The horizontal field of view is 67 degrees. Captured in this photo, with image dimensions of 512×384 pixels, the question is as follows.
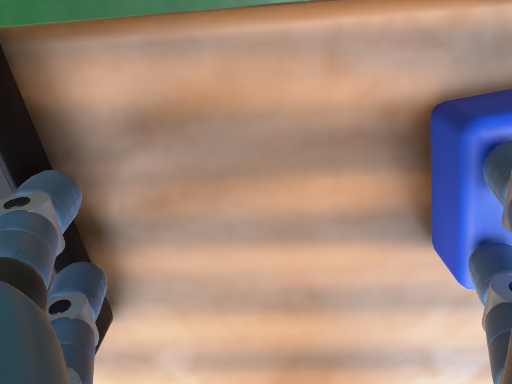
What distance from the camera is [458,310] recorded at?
0.196 meters

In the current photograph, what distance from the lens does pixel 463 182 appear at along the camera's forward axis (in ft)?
0.435

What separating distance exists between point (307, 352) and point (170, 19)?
17.5 cm

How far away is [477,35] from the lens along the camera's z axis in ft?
0.468

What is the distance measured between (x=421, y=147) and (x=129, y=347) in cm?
17.9

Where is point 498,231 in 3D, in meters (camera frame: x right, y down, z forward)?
(0.086, 0.014, 0.137)

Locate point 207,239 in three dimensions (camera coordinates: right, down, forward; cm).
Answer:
(-2.3, 2.2, 18.1)

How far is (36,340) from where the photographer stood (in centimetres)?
6.1

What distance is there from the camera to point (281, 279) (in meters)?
0.190

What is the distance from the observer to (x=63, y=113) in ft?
0.517

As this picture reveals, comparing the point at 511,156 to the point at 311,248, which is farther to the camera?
the point at 311,248

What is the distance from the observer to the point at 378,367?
213 mm

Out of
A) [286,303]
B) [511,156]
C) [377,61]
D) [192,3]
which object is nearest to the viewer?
[511,156]

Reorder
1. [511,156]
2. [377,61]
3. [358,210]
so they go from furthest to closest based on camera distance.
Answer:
[358,210] > [377,61] > [511,156]

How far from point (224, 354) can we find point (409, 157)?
140 mm

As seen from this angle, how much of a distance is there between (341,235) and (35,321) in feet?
0.450

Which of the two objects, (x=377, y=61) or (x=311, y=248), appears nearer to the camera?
(x=377, y=61)

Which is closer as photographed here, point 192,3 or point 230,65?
point 230,65

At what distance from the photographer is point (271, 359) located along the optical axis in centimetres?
21.2

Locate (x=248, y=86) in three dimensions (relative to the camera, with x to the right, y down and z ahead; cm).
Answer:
(-0.3, -4.1, 15.2)

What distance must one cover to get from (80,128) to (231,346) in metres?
0.134

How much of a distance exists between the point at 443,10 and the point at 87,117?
0.142 m

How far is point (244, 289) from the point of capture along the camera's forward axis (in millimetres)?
193
